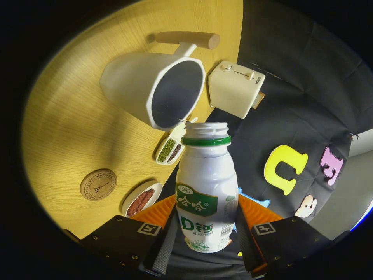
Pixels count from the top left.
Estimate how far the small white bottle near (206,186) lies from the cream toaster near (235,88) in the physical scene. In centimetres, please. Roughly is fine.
34
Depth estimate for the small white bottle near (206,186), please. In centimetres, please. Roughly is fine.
8
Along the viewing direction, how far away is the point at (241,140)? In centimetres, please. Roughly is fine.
67
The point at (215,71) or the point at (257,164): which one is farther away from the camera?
point at (257,164)
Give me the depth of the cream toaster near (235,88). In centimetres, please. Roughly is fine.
32
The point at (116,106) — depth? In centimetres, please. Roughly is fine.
15
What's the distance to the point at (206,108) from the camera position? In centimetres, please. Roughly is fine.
53
